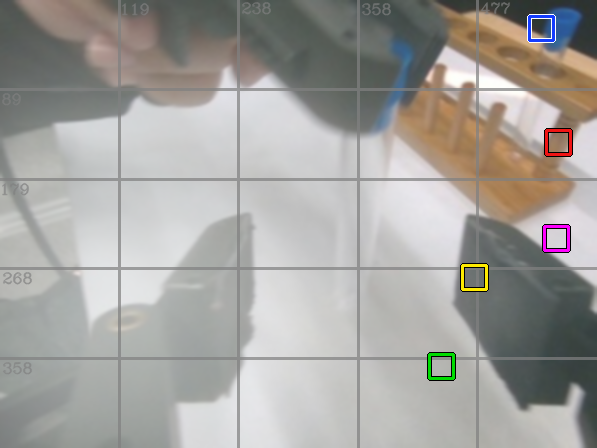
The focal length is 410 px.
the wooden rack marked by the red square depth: 26.5 centimeters
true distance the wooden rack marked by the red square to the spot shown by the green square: 17.2 centimeters
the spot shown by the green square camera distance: 21.6 centimeters
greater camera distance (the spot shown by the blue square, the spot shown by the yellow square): the spot shown by the blue square
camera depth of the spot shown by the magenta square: 27.2 centimeters
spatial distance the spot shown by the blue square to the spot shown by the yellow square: 158.8 centimeters
